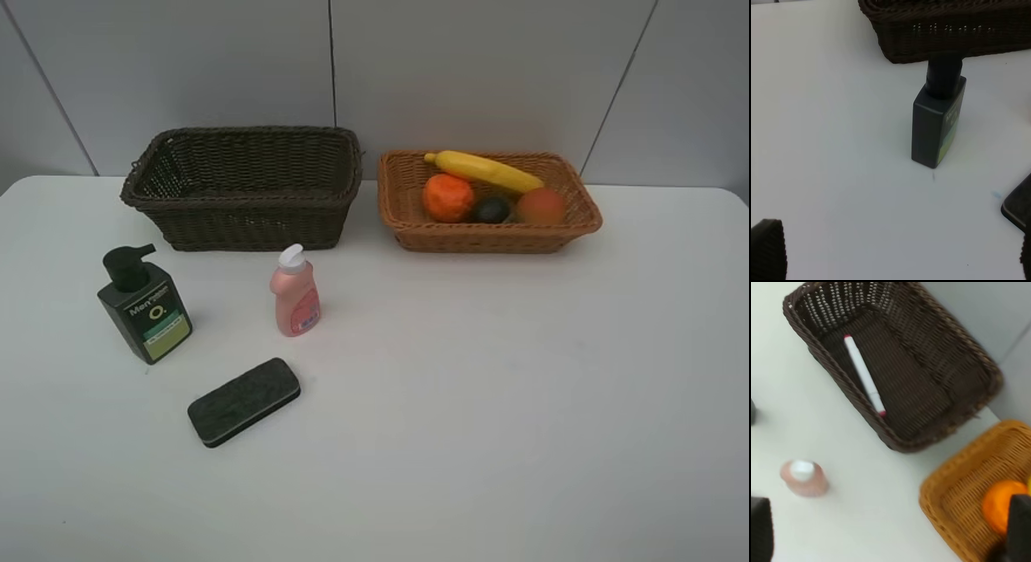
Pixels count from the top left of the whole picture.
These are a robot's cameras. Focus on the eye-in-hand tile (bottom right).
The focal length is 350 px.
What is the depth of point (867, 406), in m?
0.46
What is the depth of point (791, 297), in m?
0.50
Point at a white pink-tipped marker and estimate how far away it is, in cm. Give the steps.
Pixel: (864, 373)
Edge pixels: (845, 335), (882, 416)
Size in pixels = √((882 - 845)² + (416 - 335)²) = 89 px
True size ≈ 14.7 cm
Depth = focal length × true size / size in pixels = 350 × 14.7 / 89 = 57.8 cm
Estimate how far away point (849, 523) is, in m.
0.49
